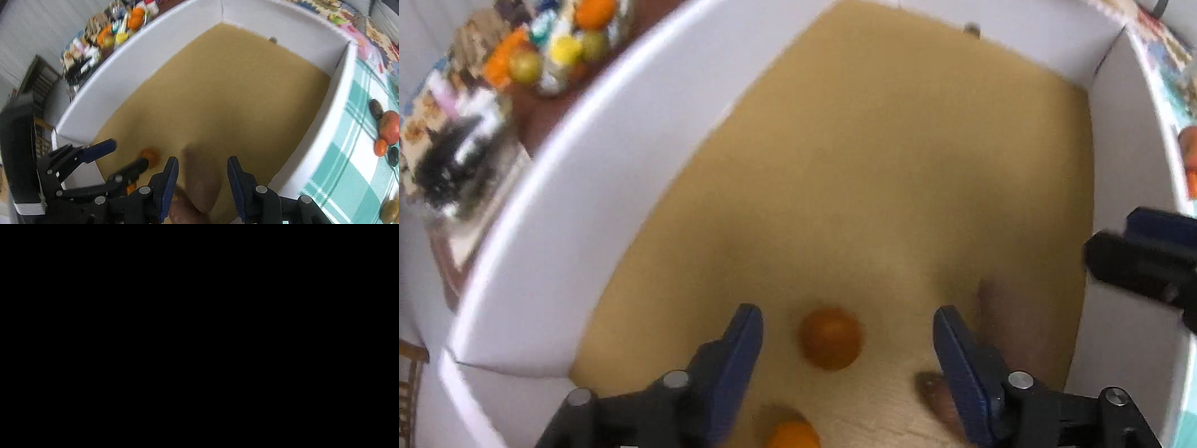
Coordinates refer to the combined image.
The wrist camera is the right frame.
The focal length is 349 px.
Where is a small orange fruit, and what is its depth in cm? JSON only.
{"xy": [831, 337], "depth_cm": 16.5}
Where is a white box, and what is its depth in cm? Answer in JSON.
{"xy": [636, 165], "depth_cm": 17.4}
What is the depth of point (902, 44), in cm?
29.2
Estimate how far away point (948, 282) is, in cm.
20.1
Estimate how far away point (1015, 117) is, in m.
0.264
